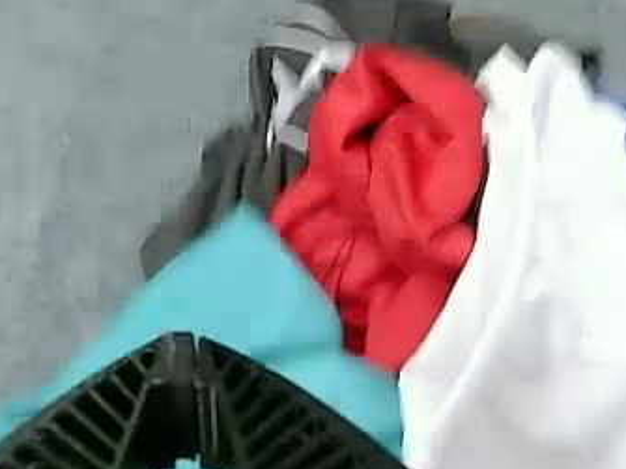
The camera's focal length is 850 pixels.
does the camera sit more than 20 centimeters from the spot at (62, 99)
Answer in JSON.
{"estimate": true}
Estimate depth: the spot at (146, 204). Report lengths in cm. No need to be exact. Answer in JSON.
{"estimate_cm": 41}
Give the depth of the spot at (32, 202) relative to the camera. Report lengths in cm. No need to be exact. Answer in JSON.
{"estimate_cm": 40}
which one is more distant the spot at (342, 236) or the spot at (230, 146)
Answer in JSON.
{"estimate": "spot at (230, 146)"}
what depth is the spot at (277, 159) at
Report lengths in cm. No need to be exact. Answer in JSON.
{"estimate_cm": 41}
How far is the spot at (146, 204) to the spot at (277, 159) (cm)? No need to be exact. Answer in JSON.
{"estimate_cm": 7}
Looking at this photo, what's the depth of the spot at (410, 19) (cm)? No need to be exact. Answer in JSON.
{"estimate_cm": 46}
